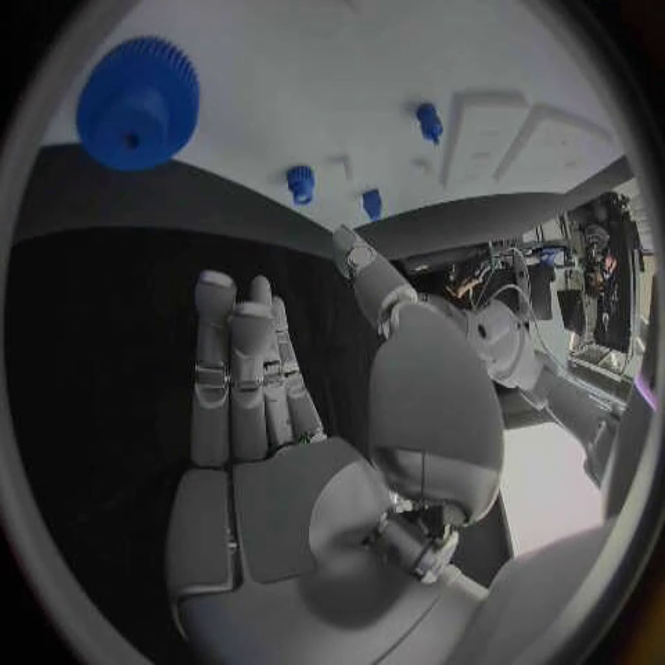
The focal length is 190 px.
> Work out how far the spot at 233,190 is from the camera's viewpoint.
It's 13.7cm away.
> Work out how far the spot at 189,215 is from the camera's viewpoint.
It's 14.2cm away.
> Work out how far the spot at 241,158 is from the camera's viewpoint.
It's 9.8cm away.
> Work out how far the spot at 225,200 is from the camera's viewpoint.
It's 14.5cm away.
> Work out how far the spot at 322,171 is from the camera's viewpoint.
It's 13.5cm away.
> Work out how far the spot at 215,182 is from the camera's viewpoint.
It's 11.9cm away.
